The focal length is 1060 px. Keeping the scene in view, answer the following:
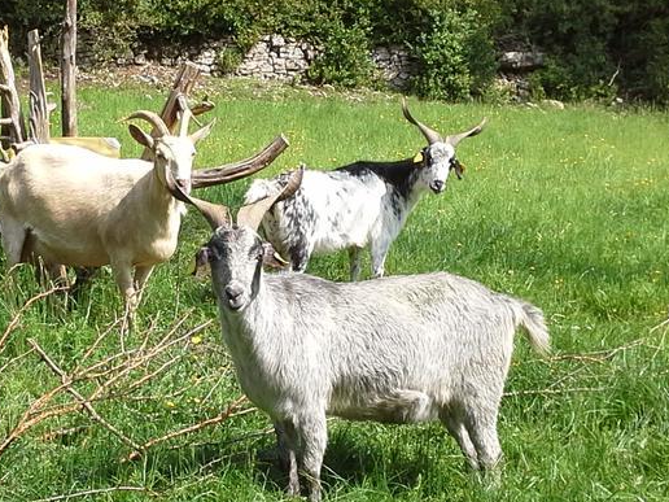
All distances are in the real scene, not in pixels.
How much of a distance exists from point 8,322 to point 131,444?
7.13 feet

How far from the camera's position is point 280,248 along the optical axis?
29.7 ft

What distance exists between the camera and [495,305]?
561 cm

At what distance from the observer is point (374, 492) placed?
5.12 m

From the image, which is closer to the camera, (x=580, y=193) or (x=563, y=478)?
(x=563, y=478)

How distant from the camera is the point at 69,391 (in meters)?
5.49

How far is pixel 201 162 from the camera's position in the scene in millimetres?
13060

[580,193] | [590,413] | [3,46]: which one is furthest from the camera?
[580,193]

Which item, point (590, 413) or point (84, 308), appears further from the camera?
point (84, 308)

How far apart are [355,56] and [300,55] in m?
1.50

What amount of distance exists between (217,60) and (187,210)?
19501 mm

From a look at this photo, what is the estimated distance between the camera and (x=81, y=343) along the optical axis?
6.85m

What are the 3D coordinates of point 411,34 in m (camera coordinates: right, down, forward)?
(2.02, -5.92, 30.24)

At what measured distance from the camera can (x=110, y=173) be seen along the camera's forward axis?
7733 millimetres

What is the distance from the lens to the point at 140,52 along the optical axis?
28.2 metres

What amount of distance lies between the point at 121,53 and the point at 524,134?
12.2 m

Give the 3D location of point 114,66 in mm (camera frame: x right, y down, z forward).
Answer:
(-5713, -4794, 27338)

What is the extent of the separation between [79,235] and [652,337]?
4.03 meters

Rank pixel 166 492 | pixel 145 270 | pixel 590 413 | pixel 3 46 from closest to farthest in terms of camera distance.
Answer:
pixel 166 492 < pixel 590 413 < pixel 145 270 < pixel 3 46

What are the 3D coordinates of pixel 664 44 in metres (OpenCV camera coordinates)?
(8.66, -5.46, 30.47)

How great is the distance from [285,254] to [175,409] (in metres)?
3.23

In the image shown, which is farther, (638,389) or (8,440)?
(638,389)

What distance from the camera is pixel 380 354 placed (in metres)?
5.26
